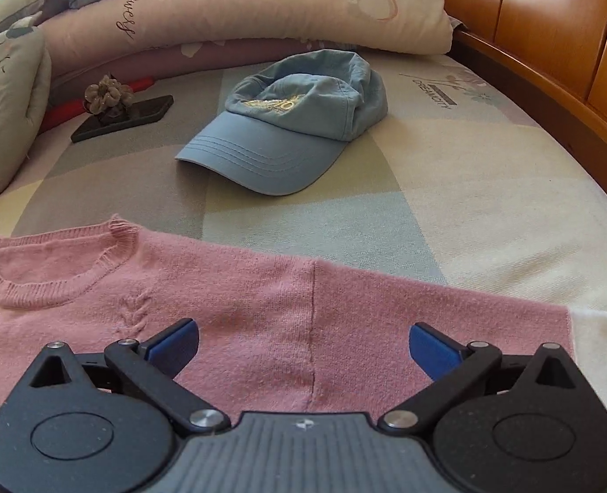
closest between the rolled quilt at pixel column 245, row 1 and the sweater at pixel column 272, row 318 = sweater
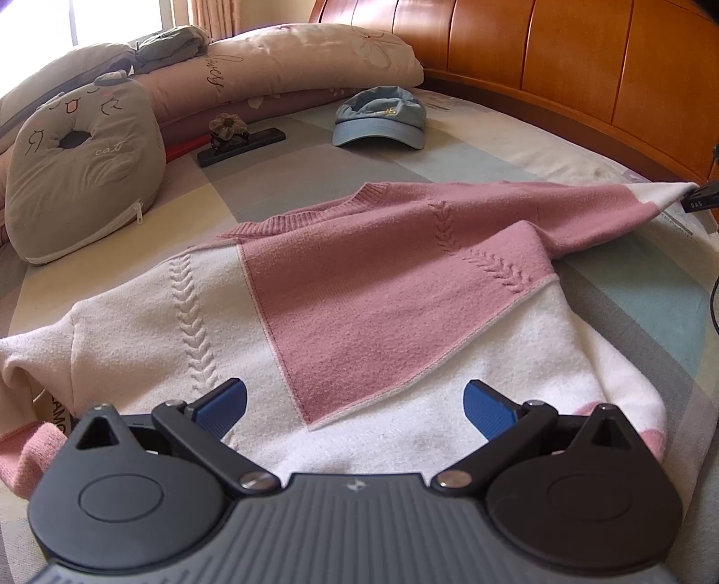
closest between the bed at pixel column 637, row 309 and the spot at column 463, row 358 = spot at column 463, row 358
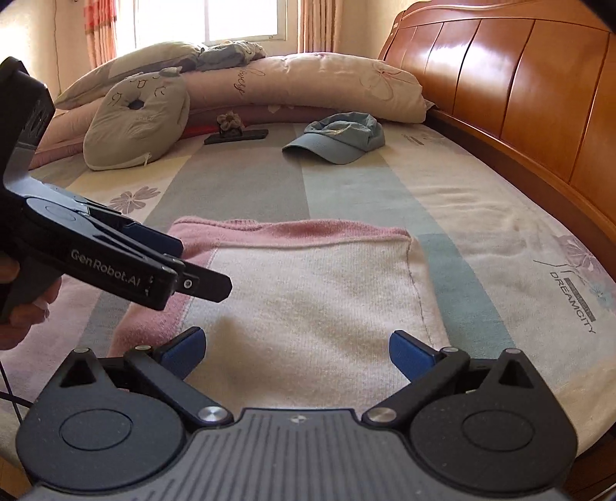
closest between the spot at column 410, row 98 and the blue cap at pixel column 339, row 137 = blue cap at pixel column 339, row 137
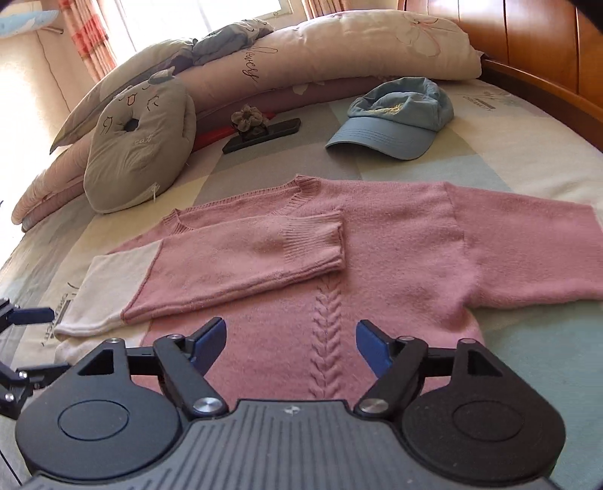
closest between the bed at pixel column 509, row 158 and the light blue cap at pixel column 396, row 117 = bed
